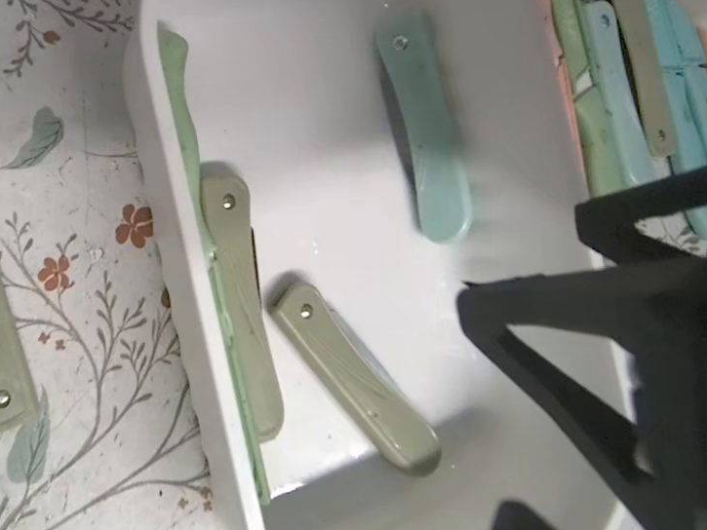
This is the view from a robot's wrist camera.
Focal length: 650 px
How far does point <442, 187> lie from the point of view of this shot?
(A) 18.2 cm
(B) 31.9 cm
(B)
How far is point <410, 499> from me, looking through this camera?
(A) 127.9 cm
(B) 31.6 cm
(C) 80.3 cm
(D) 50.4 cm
(B)
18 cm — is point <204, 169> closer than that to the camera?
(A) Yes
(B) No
(B)
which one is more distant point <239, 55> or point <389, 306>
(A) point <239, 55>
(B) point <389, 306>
(B)
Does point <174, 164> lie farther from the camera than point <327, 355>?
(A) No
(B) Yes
(A)
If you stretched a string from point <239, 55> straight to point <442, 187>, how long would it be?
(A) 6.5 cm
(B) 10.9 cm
(B)
